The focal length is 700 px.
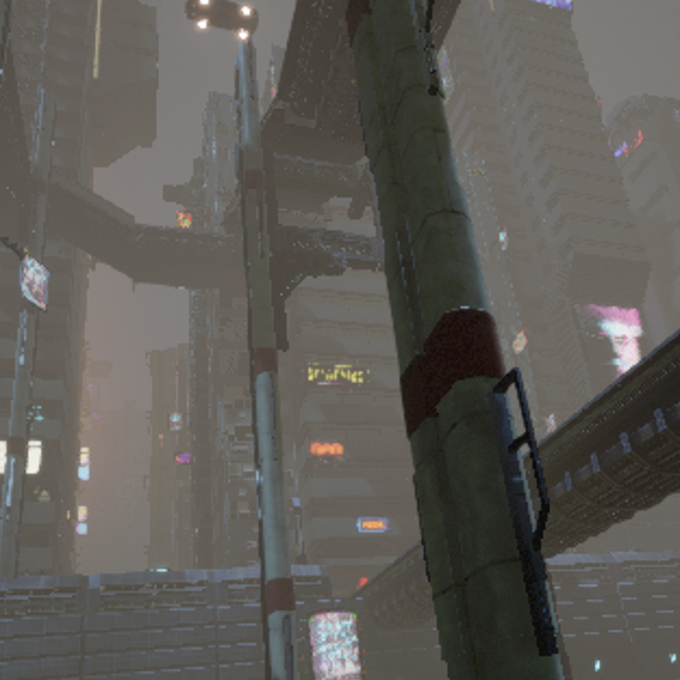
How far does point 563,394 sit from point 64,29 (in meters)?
55.9

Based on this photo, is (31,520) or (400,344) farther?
(31,520)

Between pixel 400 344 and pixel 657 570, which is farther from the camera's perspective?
pixel 657 570

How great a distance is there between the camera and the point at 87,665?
30665 millimetres

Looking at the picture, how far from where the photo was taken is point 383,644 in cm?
3439

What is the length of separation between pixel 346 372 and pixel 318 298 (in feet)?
24.0

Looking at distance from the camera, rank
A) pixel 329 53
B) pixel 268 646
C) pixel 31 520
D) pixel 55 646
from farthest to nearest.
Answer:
1. pixel 31 520
2. pixel 55 646
3. pixel 329 53
4. pixel 268 646

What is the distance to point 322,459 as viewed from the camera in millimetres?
50016

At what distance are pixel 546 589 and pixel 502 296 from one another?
61.7 meters

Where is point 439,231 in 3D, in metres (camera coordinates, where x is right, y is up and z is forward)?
(1.54, 1.55, 10.72)

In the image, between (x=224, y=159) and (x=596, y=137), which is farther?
(x=596, y=137)

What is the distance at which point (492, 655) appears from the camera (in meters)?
7.91

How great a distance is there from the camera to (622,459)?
1737 cm

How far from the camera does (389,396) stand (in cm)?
5482

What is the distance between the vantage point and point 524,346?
62.1 meters

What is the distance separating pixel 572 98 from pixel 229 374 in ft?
172

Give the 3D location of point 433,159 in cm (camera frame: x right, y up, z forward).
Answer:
(153, 276, 1151)

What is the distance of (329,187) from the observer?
124ft

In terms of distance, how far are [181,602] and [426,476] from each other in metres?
27.5

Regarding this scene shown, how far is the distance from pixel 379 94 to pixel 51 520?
39.9m

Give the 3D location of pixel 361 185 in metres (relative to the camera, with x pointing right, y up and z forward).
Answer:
(1.27, 7.55, 37.11)

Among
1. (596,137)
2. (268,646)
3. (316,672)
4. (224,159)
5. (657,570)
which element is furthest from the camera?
(596,137)

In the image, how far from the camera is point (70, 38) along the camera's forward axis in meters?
68.6
